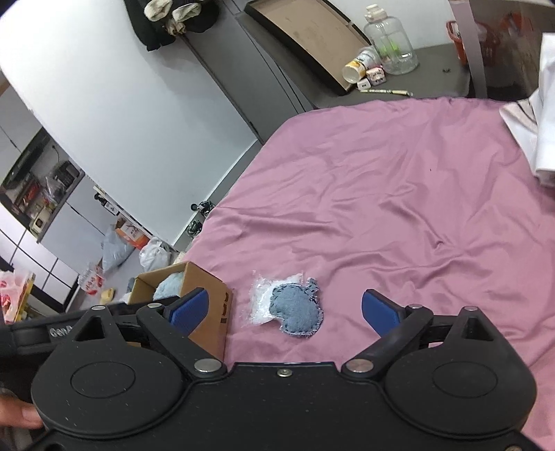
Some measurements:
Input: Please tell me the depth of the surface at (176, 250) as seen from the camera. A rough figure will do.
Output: about 143 cm
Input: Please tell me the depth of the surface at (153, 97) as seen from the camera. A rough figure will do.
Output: about 117 cm
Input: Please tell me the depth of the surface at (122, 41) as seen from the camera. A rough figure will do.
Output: about 91 cm
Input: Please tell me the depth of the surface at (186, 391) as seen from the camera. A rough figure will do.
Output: about 5 cm
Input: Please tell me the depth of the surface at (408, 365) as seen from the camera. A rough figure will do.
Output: about 5 cm
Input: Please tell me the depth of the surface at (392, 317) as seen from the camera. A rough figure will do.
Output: about 9 cm
